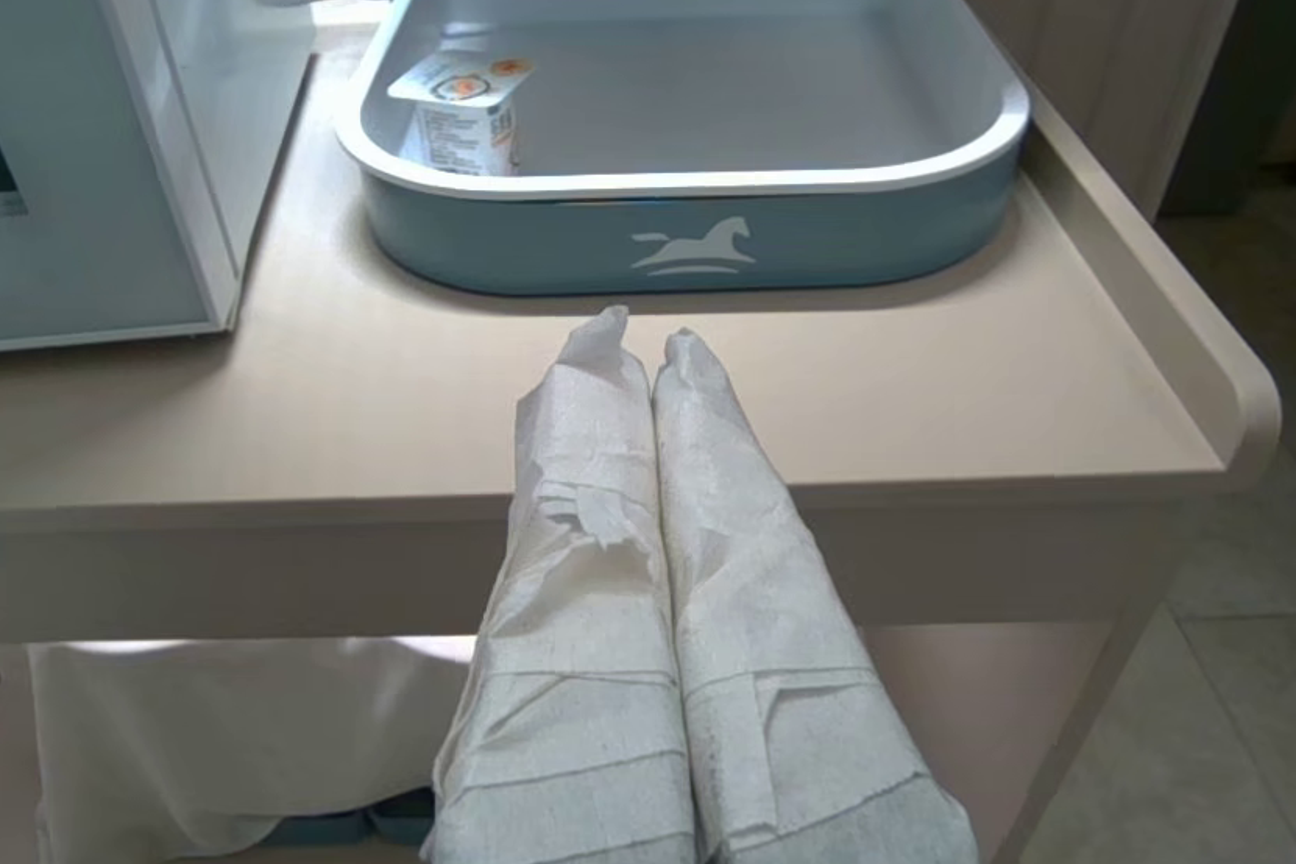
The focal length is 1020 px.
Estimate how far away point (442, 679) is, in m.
0.656
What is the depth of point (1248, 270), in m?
1.890
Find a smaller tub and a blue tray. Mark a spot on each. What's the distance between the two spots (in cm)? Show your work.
Smaller tub: at (467, 116), depth ≈ 50.8 cm
Blue tray: at (711, 230), depth ≈ 46.5 cm
Gap across the image ≈ 13.4 cm
Depth gap = 50.8 - 46.5 = 4.3 cm
Straight-line distance = √(gap across the image² + depth gap²) = √(13.4² + 4.3²) = 14.1 cm
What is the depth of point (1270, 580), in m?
1.420
